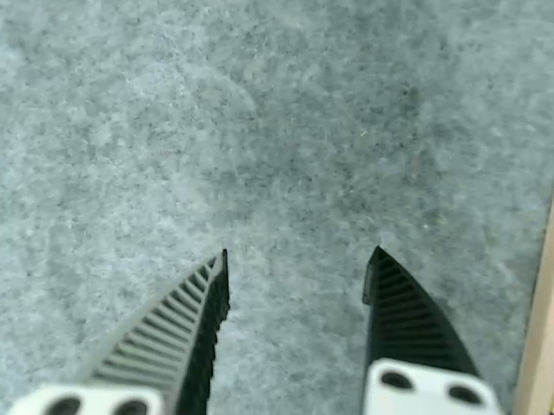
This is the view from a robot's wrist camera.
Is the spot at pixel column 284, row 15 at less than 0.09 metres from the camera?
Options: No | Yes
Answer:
No
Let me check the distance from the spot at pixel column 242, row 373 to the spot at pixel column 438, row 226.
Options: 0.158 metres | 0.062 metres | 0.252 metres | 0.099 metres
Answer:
0.099 metres
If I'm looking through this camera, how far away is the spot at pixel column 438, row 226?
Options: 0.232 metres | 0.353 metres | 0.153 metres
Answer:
0.153 metres
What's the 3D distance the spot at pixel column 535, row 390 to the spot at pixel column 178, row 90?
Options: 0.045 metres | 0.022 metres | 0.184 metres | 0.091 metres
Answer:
0.184 metres
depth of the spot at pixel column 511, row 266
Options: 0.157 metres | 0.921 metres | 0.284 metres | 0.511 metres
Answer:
0.157 metres
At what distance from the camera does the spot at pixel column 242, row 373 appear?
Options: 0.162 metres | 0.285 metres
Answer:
0.162 metres
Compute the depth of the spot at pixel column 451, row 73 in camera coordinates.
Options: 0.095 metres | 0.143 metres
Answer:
0.143 metres
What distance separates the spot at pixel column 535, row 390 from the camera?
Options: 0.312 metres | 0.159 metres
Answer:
0.159 metres
